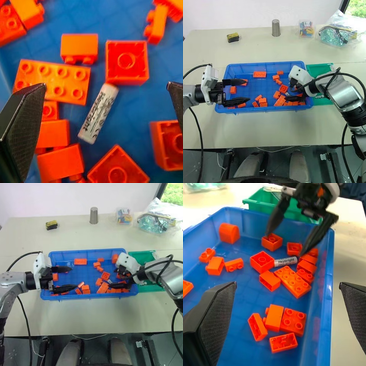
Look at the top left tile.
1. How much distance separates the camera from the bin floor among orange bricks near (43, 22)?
approximately 17.1cm
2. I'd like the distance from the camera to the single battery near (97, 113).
approximately 13.3cm
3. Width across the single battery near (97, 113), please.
approximately 1.3cm
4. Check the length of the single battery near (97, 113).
approximately 4.7cm
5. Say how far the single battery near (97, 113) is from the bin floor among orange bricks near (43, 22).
approximately 10.2cm
